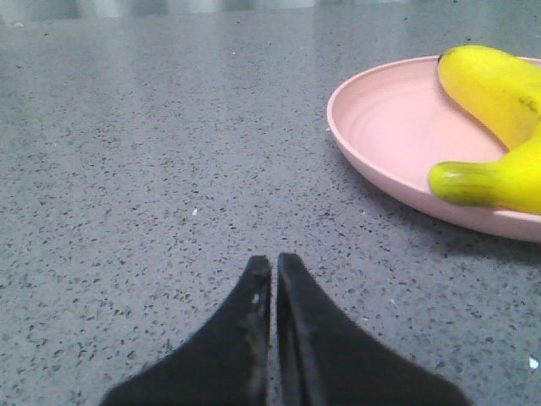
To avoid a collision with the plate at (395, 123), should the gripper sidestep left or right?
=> left
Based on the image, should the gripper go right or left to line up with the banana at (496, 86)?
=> right
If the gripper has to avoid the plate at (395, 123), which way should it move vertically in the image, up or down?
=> down
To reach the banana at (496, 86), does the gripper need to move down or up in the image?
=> up
